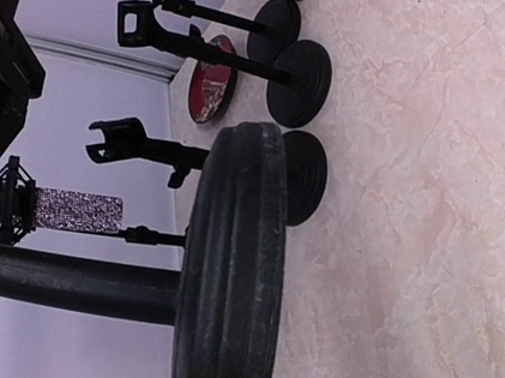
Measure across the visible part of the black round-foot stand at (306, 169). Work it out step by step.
True span ≈ 9.9 cm
Endpoints: (304, 132), (309, 218)
Span in the image = √((309 - 304)² + (218 - 132)²) = 86 px
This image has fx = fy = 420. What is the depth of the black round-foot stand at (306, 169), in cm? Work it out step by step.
Distance = focal length × true span / span in the image = 420 × 9.9 / 86 = 48.3 cm
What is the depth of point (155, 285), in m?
0.114
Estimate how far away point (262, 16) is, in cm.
58.4
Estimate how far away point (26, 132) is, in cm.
76.8
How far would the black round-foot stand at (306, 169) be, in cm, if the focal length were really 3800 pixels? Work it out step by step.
Distance = focal length × true span / span in the image = 3800 × 9.9 / 86 = 437.4 cm
